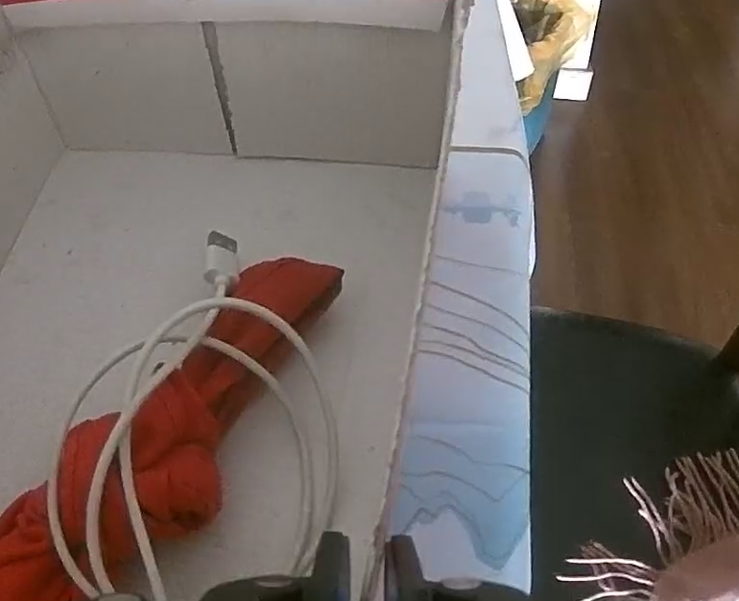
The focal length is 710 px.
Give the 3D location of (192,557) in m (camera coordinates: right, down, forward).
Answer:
(-0.064, 0.091, 0.239)

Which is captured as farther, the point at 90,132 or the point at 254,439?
the point at 90,132

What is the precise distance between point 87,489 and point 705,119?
1579mm

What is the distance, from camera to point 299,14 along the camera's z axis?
27.4 centimetres

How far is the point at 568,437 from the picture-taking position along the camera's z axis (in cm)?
59.1

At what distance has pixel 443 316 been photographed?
27.7cm

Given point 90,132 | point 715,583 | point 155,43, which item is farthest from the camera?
point 715,583

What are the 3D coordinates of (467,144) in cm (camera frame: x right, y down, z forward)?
(4.8, -7.7, 34.2)

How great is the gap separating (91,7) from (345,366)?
0.191 m

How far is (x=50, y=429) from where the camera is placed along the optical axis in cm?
26.8

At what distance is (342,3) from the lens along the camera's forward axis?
0.267 metres

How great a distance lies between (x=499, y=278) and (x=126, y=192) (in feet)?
0.608

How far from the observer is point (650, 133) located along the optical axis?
1420 mm

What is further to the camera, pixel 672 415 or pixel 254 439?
pixel 672 415

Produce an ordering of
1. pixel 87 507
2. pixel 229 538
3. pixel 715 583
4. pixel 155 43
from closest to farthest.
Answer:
pixel 87 507, pixel 229 538, pixel 155 43, pixel 715 583

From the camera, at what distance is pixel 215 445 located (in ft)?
0.807

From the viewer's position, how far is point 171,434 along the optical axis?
233 mm

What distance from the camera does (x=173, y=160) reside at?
350mm

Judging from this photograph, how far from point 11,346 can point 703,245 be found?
124.0 centimetres

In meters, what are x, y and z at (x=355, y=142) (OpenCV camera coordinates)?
(-0.007, -0.074, 0.331)

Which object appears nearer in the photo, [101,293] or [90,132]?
[101,293]

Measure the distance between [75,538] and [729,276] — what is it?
1257 millimetres

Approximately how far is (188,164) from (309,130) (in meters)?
0.066
